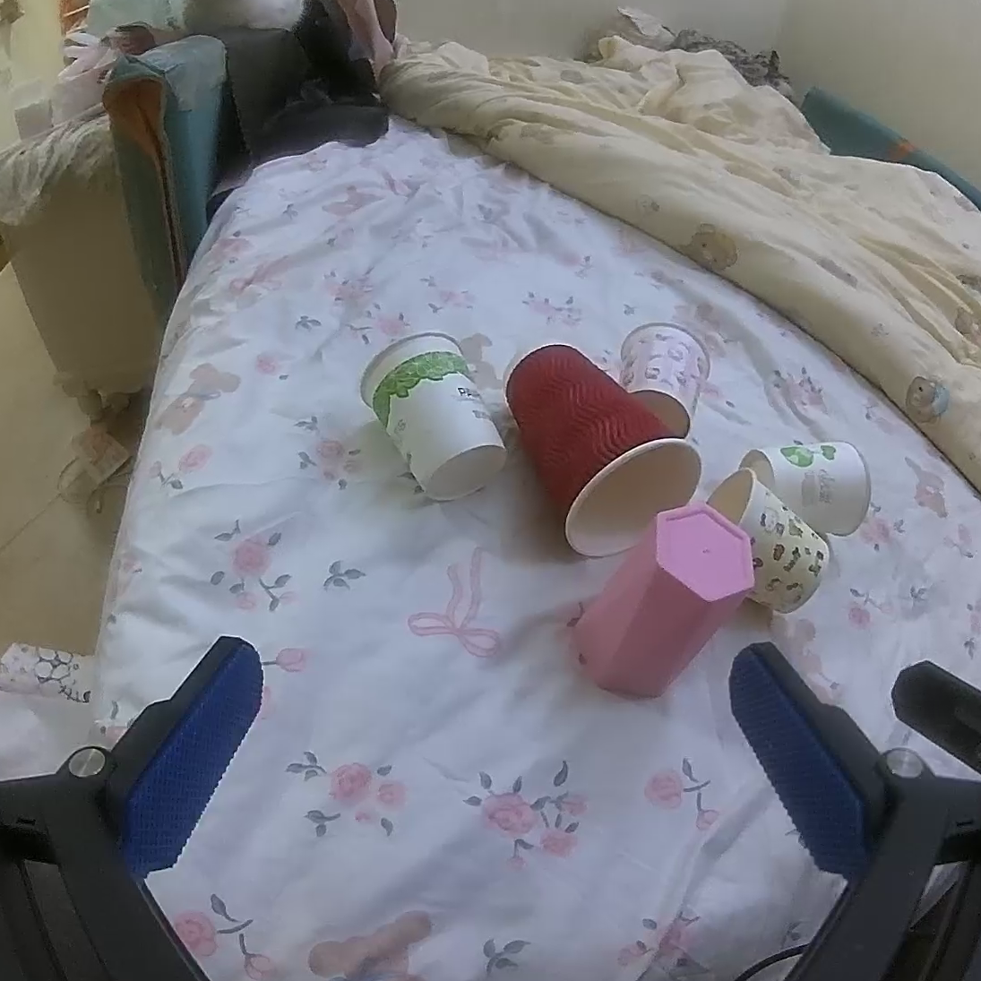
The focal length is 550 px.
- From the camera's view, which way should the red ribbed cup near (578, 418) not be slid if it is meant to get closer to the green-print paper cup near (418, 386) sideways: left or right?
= right
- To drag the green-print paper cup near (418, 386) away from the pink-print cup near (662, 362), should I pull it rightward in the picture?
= no
